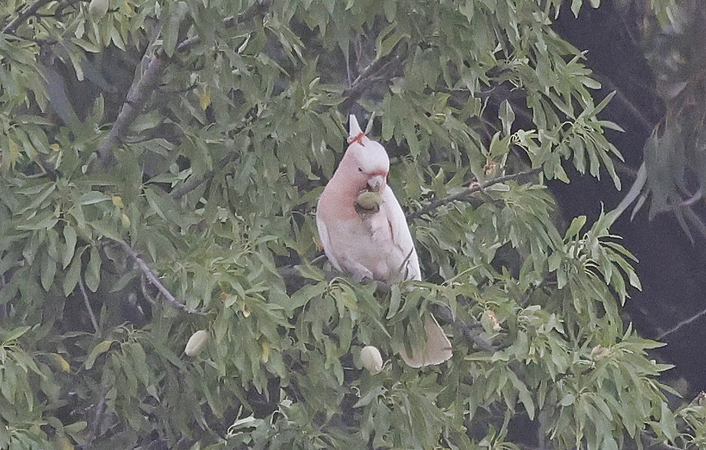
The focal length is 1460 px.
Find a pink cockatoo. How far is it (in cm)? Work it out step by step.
Pixel: (373, 231)
Endpoints: (350, 117), (426, 365)
Size in pixels = √((426 − 350)² + (365 − 117)²) = 259 px
Physical size ≈ 35.0 cm
Distance = focal length × physical size ÷ size in pixels = 1460 × 35.0 ÷ 259 = 197.3 cm
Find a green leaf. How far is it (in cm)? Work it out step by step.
Pixel: (73, 273)
Endpoints: (65, 295), (83, 247)
Size in pixels = √((83 − 65)² + (295 − 247)²) = 51 px
Physical size ≈ 6.3 cm
Distance = focal length × physical size ÷ size in pixels = 1460 × 6.3 ÷ 51 = 180.4 cm
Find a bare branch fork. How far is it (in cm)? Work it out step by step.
Pixel: (469, 192)
Endpoints: (406, 216), (538, 168)
Size in pixels = √((538 − 406)² + (216 − 168)²) = 140 px
Physical size ≈ 19.4 cm
Distance = focal length × physical size ÷ size in pixels = 1460 × 19.4 ÷ 140 = 202.3 cm
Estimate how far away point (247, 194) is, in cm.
197.4
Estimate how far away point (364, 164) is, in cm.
192.8
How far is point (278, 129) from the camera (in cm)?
188.5
